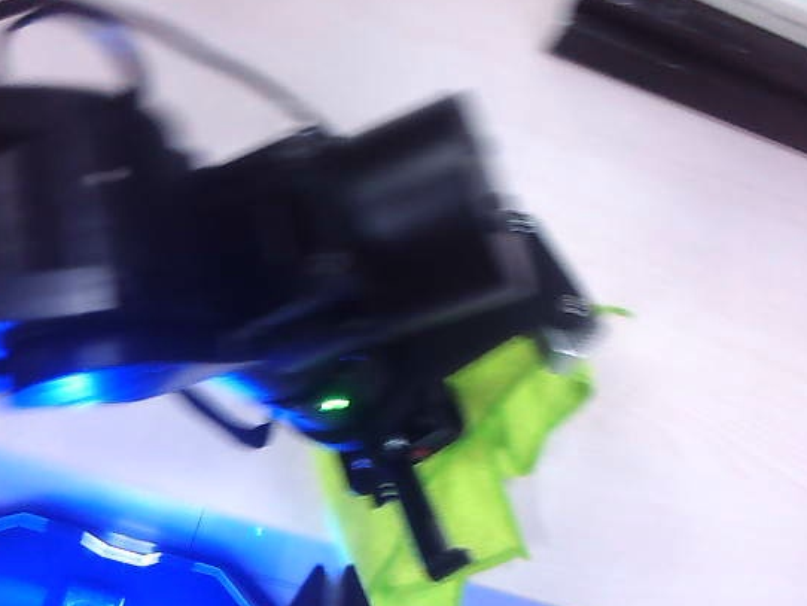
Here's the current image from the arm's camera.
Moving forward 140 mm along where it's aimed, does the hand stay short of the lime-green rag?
Yes
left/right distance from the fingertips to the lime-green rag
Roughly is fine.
Right by 66 mm
